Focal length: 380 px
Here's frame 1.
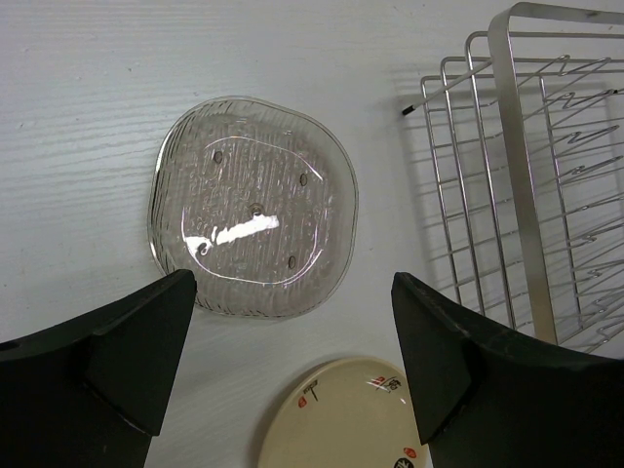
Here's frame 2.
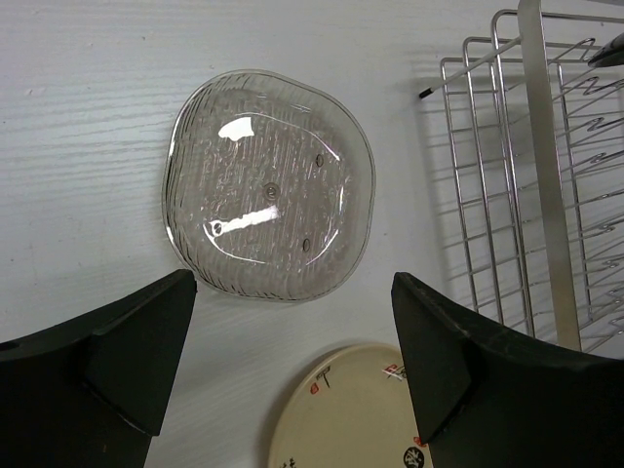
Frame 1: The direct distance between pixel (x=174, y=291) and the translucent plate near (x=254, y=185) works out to 152 mm.
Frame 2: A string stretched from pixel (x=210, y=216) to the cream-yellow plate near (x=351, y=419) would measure 185 mm.
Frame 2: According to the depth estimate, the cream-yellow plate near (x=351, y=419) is 289 mm from the camera.
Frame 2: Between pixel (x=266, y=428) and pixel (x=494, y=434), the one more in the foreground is pixel (x=494, y=434).
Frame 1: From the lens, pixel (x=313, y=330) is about 291 mm away.
